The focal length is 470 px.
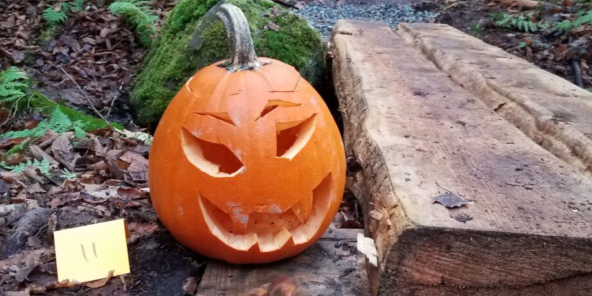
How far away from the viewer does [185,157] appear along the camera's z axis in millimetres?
1661

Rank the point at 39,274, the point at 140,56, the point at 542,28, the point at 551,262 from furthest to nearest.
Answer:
the point at 542,28 > the point at 140,56 > the point at 39,274 > the point at 551,262

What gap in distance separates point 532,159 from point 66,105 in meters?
3.57

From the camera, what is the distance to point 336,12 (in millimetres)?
9378

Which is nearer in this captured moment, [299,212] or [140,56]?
[299,212]

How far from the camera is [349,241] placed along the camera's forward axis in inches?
78.2

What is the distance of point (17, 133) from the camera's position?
3071 mm

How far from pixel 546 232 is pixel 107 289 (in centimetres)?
150

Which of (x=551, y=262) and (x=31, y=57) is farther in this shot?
(x=31, y=57)

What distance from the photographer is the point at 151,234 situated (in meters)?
2.03

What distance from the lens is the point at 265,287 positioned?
171 centimetres

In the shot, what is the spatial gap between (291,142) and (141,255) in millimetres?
738

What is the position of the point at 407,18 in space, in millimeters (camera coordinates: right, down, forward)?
(2096, -2430, 8728)

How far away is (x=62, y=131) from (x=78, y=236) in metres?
1.58

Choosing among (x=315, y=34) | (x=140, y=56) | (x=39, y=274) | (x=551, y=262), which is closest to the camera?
(x=551, y=262)

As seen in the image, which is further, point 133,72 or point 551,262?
point 133,72

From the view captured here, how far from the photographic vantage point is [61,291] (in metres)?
1.72

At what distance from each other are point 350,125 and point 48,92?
9.14ft

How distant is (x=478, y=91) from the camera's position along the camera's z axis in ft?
10.6

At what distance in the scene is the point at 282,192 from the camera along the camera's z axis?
5.39 feet

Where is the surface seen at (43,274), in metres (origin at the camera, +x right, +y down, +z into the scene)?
(-0.92, 0.46, 1.79)

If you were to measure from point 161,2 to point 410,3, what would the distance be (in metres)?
5.71

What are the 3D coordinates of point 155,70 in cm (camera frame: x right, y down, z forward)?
(-123, -68, 416)
